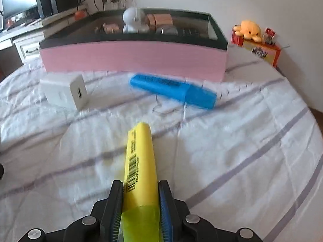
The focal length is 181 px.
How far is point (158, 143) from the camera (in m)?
0.15
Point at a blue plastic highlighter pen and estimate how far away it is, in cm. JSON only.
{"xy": [171, 88], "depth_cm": 18.0}
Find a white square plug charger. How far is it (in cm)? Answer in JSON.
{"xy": [66, 91], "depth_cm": 17.0}
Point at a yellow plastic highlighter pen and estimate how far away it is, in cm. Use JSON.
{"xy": [140, 163], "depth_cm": 11.7}
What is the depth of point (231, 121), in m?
0.16
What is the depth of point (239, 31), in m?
0.84
